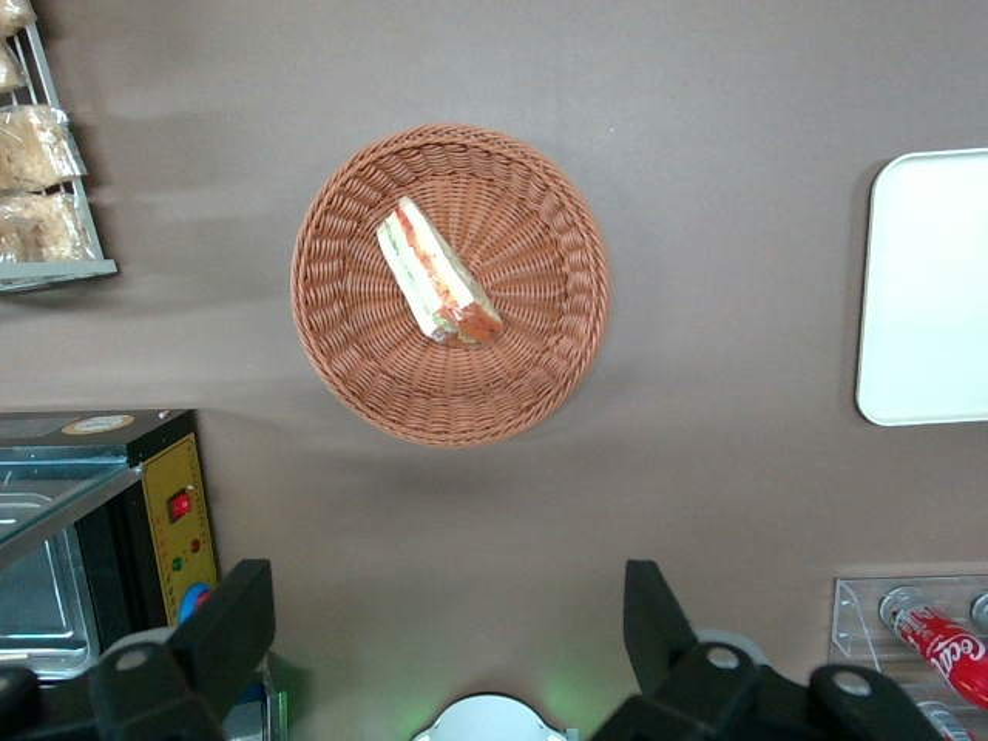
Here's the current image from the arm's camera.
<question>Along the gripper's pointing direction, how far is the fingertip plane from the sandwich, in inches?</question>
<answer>14.1</answer>
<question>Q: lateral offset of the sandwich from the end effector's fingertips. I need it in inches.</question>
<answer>1.4 to the left</answer>
